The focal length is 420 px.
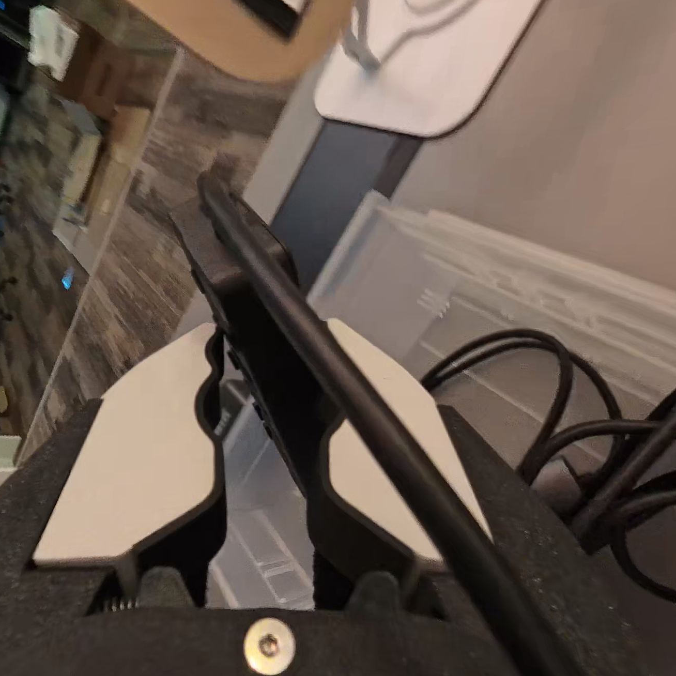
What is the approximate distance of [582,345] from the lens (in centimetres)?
23.8

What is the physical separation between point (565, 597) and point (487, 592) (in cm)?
1.8

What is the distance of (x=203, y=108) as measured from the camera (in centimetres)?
197.2

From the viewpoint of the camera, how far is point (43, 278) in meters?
3.037

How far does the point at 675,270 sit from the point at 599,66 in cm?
12.7

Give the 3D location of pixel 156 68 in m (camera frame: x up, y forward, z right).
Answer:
(1.601, 2.396, -1.114)

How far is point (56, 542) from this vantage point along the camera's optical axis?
0.056 metres

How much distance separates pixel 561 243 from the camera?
0.846ft

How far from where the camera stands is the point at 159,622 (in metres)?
0.047

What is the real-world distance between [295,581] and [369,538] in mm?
201

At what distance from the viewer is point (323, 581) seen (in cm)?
22.2

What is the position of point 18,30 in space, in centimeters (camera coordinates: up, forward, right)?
(350.8, 434.6, -368.9)

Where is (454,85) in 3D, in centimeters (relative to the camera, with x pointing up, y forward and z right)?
(17.5, 31.4, 7.5)

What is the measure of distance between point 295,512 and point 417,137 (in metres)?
0.286

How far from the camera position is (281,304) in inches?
3.12

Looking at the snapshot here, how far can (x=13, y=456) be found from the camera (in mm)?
2678
